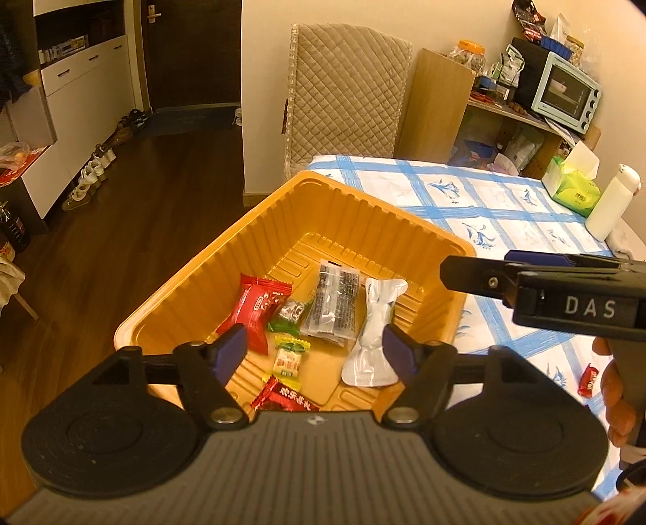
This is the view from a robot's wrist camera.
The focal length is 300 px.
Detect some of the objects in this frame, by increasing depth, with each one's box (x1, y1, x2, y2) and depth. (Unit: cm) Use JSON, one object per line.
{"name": "red snack packet", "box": [251, 376, 319, 412], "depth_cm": 21.7}
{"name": "clear snack packet", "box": [342, 278, 408, 387], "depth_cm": 24.3}
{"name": "yellow candy packet", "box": [273, 334, 310, 381], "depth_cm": 25.0}
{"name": "red snack packet", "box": [216, 274, 292, 355], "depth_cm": 25.8}
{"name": "green candy packet", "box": [267, 300, 307, 336], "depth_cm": 26.4}
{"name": "clear snack packet", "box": [300, 260, 360, 344], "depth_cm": 26.5}
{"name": "orange plastic basket", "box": [114, 172, 475, 418], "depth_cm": 35.4}
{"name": "beige quilted chair", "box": [285, 24, 413, 179], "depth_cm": 93.2}
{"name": "shoe", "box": [62, 184, 91, 211], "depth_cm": 143.7}
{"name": "shoe", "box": [79, 164, 101, 195], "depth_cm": 150.7}
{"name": "shoe", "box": [87, 159, 107, 182], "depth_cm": 159.8}
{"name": "shoe", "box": [92, 144, 110, 169], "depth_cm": 168.0}
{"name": "shoe", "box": [105, 118, 134, 147], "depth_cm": 196.7}

